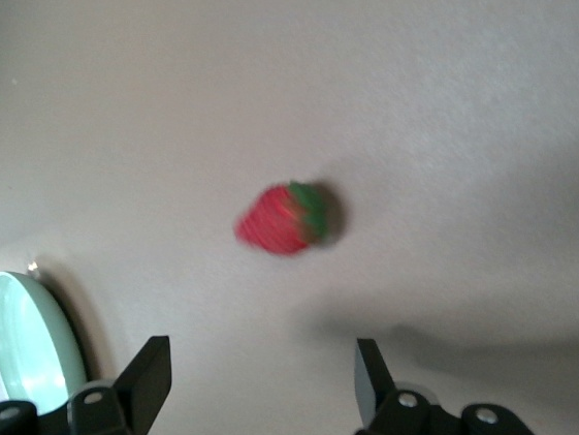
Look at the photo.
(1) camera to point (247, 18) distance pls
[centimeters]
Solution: 19.3 cm.
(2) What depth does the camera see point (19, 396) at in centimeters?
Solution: 43.9 cm.
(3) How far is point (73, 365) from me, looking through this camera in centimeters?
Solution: 34.5 cm.
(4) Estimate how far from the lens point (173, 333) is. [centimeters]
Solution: 27.9 cm.
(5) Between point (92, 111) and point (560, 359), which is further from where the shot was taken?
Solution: Point (92, 111).
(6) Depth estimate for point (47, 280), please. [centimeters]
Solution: 41.1 cm.
